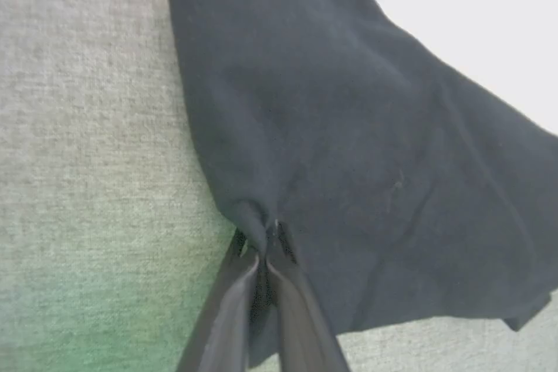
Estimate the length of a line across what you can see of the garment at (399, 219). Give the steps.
True size: about 13.0 cm
Opposite edges: (399, 28), (399, 322)
Apparent size = 322 - 28 = 294 px
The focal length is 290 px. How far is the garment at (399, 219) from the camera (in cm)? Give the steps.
Depth = focal length * true size / apparent size = 290 * 13.0 / 294 = 12.8 cm
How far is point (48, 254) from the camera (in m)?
0.082
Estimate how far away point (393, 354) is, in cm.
12.6
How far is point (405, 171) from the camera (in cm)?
12.8
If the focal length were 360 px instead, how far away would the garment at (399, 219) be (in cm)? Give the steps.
Depth = focal length * true size / apparent size = 360 * 13.0 / 294 = 15.9 cm
